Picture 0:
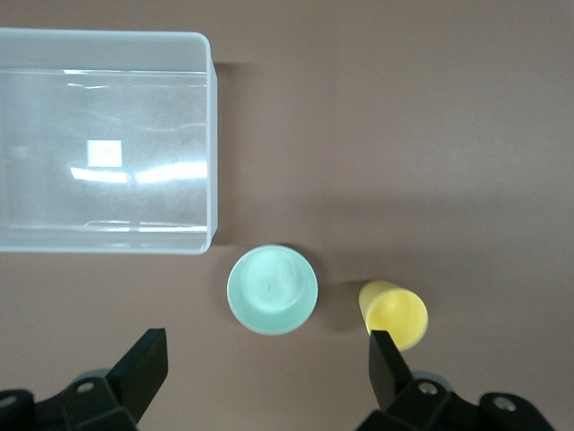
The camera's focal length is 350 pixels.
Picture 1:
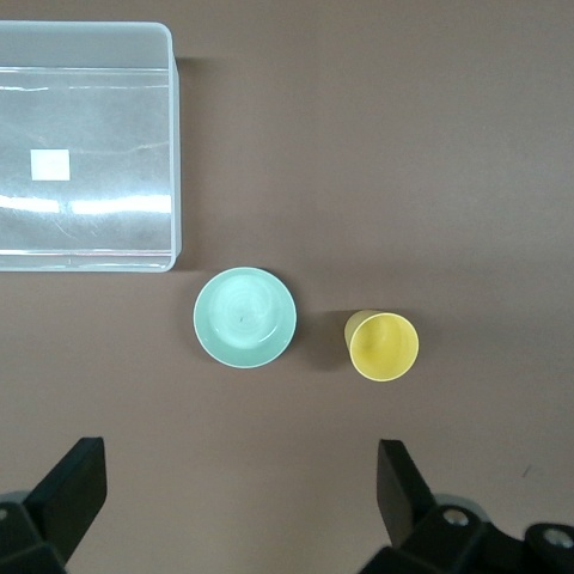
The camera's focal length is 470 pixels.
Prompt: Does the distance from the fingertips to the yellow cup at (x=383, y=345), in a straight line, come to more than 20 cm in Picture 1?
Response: yes

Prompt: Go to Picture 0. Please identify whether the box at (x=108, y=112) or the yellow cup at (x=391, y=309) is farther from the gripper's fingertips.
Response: box

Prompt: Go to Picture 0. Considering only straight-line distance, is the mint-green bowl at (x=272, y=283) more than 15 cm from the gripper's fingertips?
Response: yes

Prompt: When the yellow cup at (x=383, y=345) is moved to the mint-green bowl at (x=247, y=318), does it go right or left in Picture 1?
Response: left

